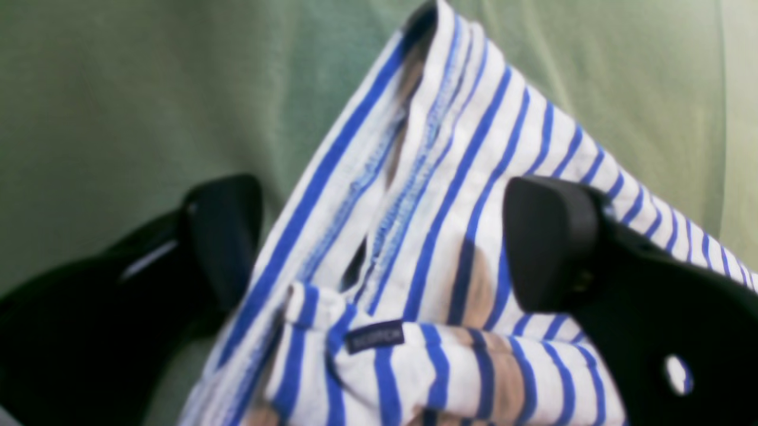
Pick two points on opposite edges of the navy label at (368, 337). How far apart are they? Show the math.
Real span ≈ 1.9 cm
Endpoints: (345, 342), (403, 330)
Span in the image = √((403 − 345)² + (342 − 330)²) = 59 px
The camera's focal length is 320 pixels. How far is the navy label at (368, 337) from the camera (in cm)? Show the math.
Depth = focal length × real span / span in the image = 320 × 1.9 / 59 = 10.3 cm
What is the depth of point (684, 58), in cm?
20.8
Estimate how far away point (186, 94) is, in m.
0.110
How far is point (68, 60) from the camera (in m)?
0.099
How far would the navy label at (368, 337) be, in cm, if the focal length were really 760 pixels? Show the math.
Depth = focal length × real span / span in the image = 760 × 1.9 / 59 = 24.5 cm
